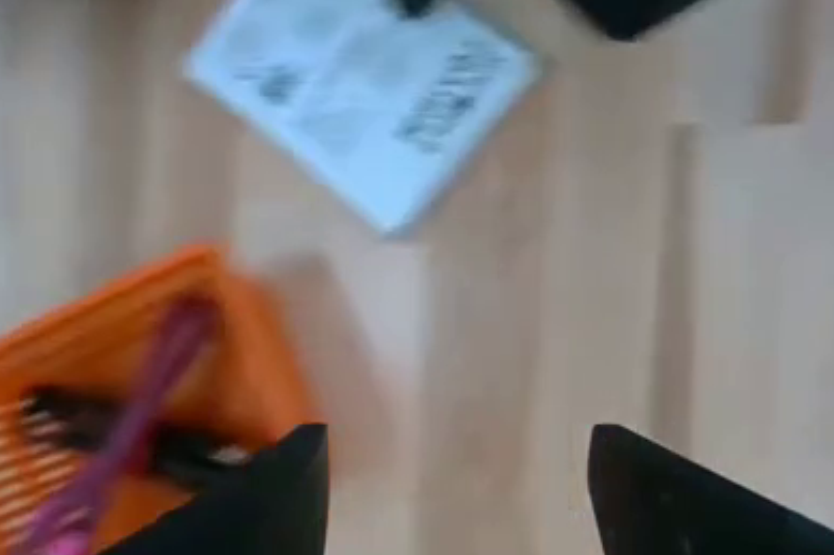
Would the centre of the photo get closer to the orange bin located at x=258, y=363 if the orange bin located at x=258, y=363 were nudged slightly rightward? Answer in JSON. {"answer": "yes"}
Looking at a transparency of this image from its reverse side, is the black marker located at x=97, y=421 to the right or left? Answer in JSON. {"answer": "right"}
